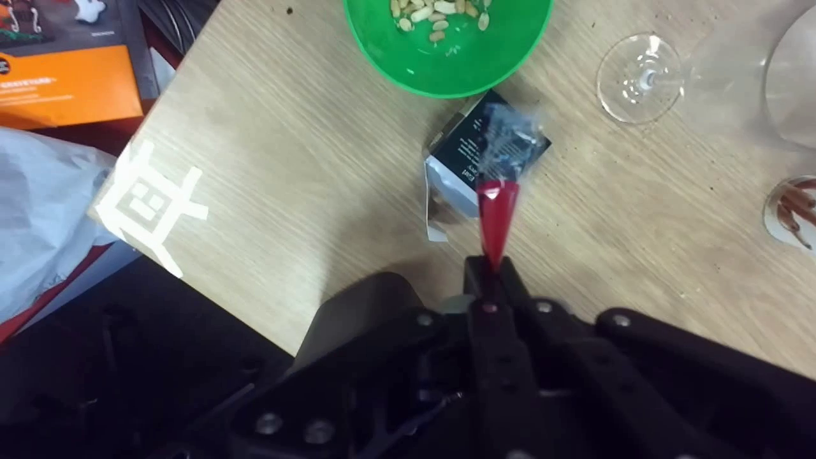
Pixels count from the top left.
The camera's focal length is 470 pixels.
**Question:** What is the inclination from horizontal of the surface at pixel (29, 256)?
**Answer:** Approx. 36°.

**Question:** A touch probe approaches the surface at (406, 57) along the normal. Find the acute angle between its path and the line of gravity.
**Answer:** Approx. 58°.

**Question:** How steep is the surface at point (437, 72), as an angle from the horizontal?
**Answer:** Approx. 61°.

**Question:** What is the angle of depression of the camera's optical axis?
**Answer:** Approx. 75°.

